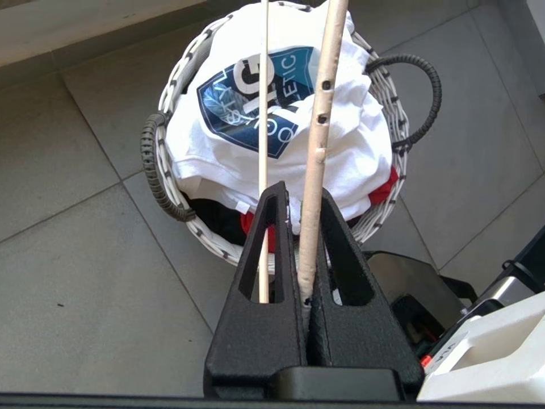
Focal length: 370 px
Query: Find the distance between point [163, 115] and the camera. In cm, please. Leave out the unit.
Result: 44
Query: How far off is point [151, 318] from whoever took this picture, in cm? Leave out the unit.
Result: 74
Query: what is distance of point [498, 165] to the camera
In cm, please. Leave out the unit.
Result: 122
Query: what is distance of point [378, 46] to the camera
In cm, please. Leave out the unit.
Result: 105
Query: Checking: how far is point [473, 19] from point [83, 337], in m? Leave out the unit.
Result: 1.42
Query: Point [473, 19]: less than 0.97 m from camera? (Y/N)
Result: N
